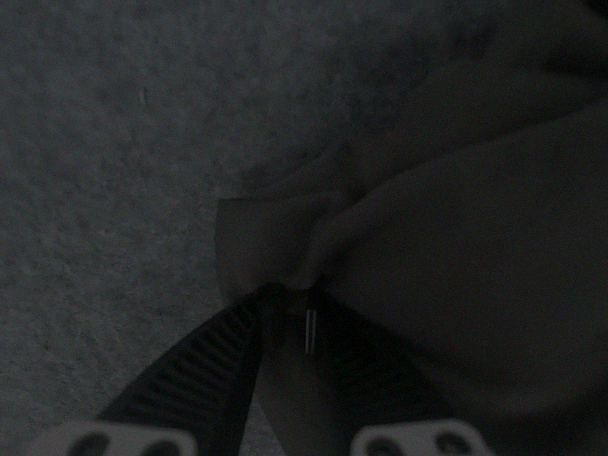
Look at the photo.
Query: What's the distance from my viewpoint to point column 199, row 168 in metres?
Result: approx. 0.131 metres
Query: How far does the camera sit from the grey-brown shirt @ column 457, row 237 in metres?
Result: approx. 0.113 metres
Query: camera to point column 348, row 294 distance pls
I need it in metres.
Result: approx. 0.124 metres
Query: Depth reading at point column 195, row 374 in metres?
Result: approx. 0.091 metres
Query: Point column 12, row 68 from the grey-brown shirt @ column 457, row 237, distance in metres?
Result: approx. 0.131 metres
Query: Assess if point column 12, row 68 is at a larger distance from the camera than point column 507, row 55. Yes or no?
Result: yes
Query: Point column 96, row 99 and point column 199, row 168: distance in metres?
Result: approx. 0.034 metres
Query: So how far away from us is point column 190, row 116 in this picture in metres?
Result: approx. 0.123 metres
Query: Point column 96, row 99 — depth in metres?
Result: approx. 0.123 metres
